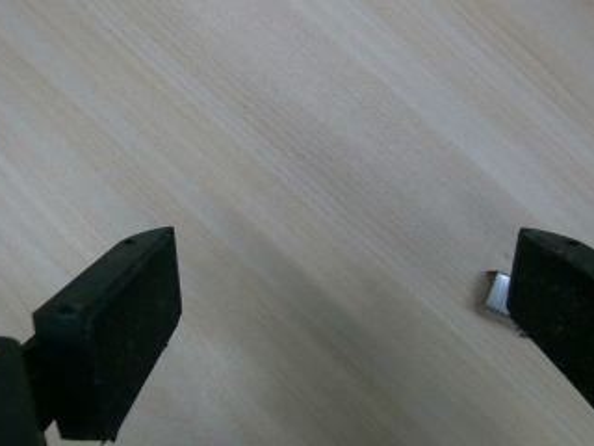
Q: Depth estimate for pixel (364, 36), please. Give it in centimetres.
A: 14.8
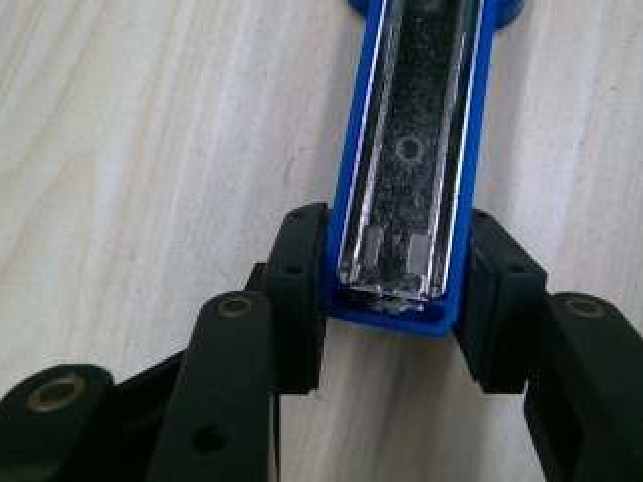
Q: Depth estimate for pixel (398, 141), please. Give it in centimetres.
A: 8.8
